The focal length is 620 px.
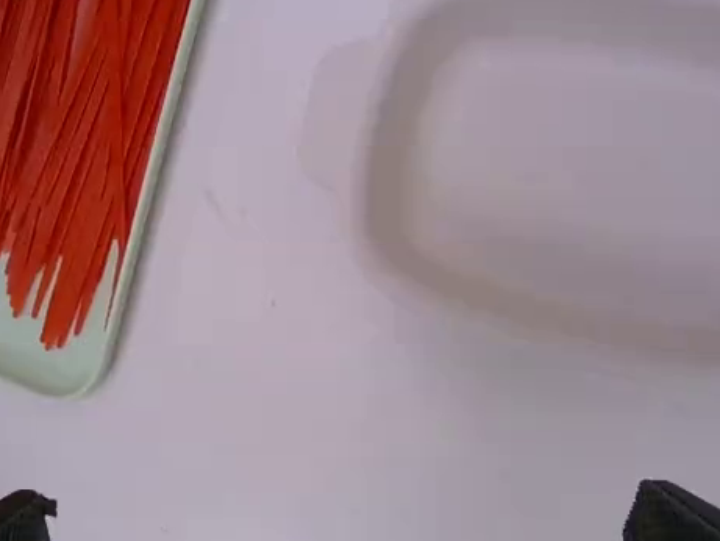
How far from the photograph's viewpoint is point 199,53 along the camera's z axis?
31.4 cm

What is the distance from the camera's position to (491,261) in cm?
28.1

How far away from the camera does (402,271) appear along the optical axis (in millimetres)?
291

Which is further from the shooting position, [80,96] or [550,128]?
[80,96]

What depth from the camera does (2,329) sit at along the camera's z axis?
342 millimetres

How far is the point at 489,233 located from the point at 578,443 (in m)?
0.102

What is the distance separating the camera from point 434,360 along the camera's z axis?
11.31 inches

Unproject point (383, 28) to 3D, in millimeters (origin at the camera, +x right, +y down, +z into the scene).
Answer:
(11, -114, 294)

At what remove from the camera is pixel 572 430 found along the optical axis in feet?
0.897

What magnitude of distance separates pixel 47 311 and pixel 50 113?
0.355 ft

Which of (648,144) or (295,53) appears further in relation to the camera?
(295,53)

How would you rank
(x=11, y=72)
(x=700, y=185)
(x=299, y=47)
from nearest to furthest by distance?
(x=700, y=185) < (x=299, y=47) < (x=11, y=72)

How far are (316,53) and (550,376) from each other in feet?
0.615

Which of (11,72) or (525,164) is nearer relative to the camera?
(525,164)

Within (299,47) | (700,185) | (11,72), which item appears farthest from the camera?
(11,72)

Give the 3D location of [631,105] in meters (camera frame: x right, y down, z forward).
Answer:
(0.116, -0.070, 0.268)

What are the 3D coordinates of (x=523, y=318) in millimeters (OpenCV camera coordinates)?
(74, 22, 278)

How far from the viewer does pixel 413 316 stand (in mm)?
290

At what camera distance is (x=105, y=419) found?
1.073 feet

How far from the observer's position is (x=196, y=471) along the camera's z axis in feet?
1.033

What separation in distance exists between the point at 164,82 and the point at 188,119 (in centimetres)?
2.2

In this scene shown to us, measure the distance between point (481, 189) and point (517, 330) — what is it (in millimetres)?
66

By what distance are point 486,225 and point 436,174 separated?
0.033 metres
